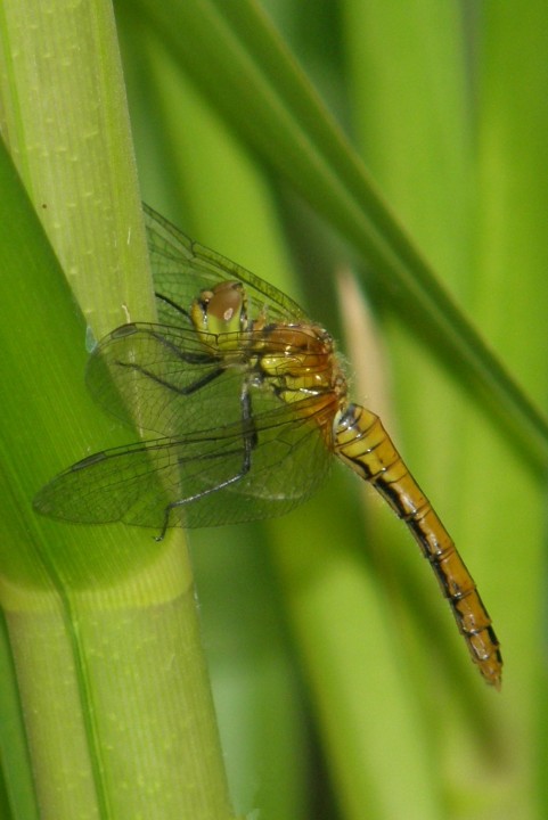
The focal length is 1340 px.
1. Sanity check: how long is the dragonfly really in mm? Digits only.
36
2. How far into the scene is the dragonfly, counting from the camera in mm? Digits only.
98
